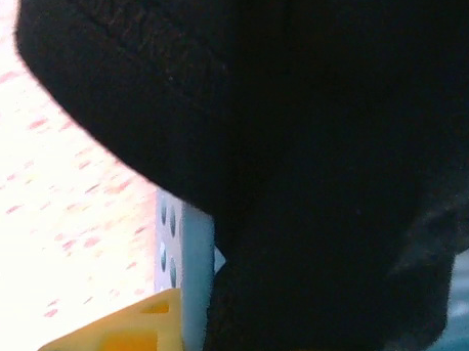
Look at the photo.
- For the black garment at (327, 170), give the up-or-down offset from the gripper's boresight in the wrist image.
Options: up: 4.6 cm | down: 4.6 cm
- up: 4.6 cm
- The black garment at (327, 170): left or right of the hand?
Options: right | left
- right
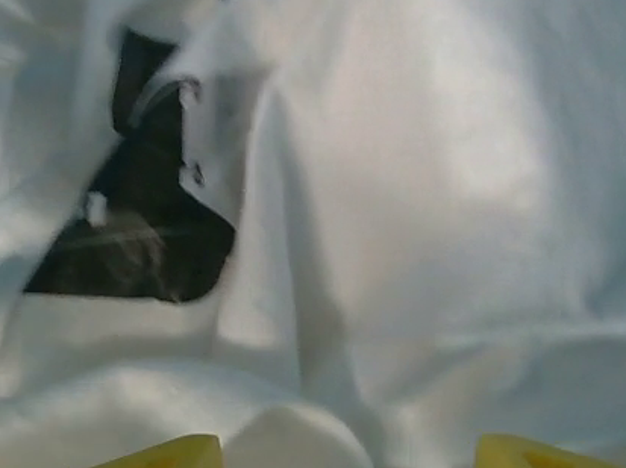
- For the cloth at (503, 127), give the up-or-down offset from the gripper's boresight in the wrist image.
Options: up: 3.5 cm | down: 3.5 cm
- up: 3.5 cm
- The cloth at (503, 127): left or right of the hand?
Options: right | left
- right
